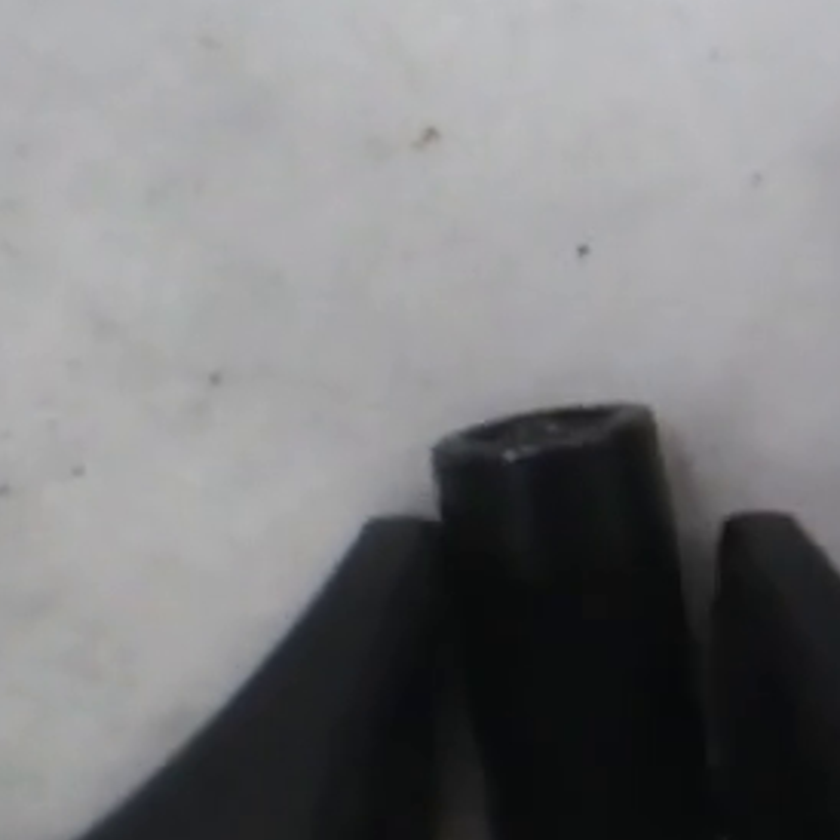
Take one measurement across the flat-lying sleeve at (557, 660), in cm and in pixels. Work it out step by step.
Real size ≈ 1.8 cm
Opposite edges: (460, 677), (693, 638)
Size in pixels = sqrt((693 - 460)^2 + (677 - 638)^2) = 236 px
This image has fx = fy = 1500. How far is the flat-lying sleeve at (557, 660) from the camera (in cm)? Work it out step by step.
Depth = focal length * real size / size in pixels = 1500 * 1.8 / 236 = 11.4 cm
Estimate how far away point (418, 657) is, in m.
0.099
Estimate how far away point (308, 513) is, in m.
0.123
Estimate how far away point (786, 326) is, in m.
0.128
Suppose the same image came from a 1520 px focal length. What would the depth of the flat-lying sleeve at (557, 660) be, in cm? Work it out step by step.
Depth = focal length * real size / size in pixels = 1520 * 1.8 / 236 = 11.6 cm
